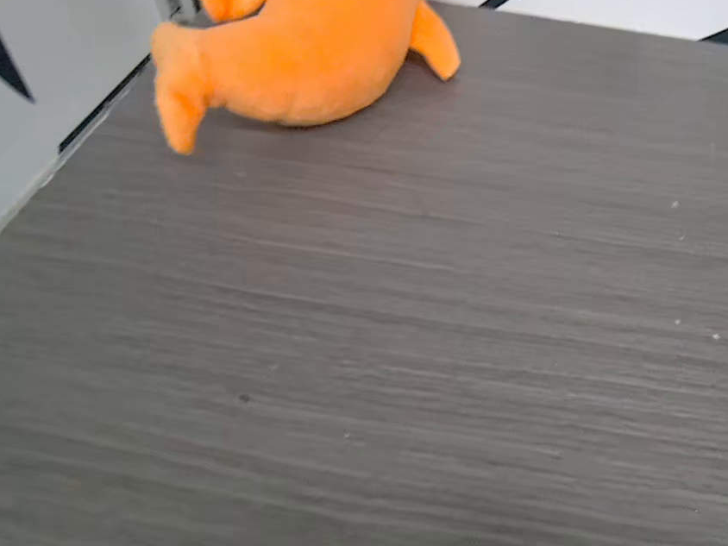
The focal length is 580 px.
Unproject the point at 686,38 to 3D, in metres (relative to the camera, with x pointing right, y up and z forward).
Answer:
(0.207, 0.140, 0.354)

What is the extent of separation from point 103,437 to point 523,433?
13.4cm

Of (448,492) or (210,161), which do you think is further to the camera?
(210,161)

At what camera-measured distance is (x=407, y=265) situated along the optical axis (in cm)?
23.9

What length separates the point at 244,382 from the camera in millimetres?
207

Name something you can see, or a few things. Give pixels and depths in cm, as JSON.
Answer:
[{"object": "orange plush shark", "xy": [308, 21], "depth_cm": 27.3}]

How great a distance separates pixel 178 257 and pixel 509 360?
13.7 cm

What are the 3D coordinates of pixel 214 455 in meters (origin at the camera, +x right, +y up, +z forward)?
(-0.045, -0.054, 0.189)

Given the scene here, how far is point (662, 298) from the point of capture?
216 mm

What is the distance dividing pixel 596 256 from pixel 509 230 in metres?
0.039

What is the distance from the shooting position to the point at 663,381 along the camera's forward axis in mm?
191

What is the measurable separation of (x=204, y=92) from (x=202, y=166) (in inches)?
1.40

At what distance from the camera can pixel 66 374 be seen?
0.709ft

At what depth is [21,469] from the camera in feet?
0.633

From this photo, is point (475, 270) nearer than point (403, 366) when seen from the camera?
No

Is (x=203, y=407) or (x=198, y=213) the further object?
(x=198, y=213)

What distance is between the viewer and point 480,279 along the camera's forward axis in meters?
0.230

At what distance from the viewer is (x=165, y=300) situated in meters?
0.235
